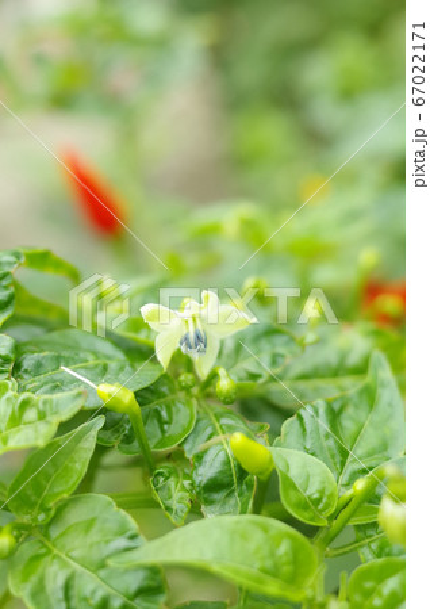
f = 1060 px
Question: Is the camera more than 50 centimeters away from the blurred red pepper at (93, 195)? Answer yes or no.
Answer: no

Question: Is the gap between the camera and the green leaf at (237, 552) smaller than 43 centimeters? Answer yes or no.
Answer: yes

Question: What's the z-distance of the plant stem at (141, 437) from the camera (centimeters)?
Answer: Its depth is about 21.7 centimeters.

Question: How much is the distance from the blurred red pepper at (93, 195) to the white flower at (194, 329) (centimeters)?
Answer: The distance is about 17.6 centimeters.

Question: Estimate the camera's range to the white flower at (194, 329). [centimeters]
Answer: I'd estimate 22.8 centimeters.

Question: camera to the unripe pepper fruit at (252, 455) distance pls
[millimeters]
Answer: I'd say 208 millimeters.

